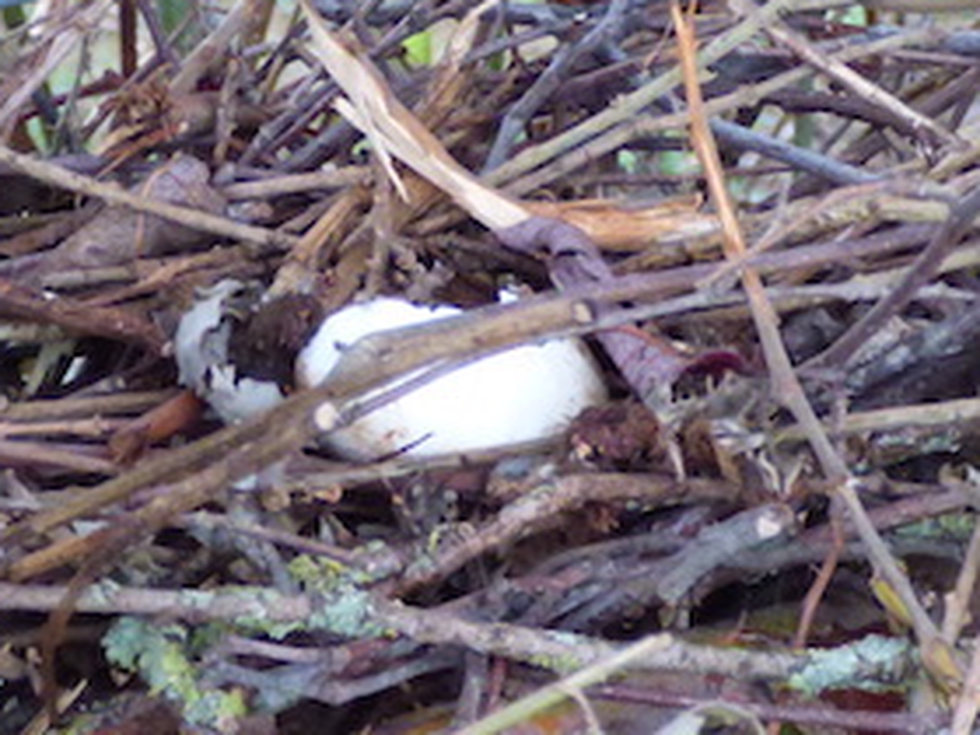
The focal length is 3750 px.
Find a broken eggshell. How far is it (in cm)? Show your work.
Pixel: (400, 404)
Endpoints: (169, 348), (603, 400)
Size in pixels = √((603 - 169)² + (400 - 348)²) = 437 px
True size ≈ 4.7 cm
Depth = focal length × true size / size in pixels = 3750 × 4.7 / 437 = 40.3 cm
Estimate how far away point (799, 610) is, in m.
0.401
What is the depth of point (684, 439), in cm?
39.5
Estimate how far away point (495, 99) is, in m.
0.464
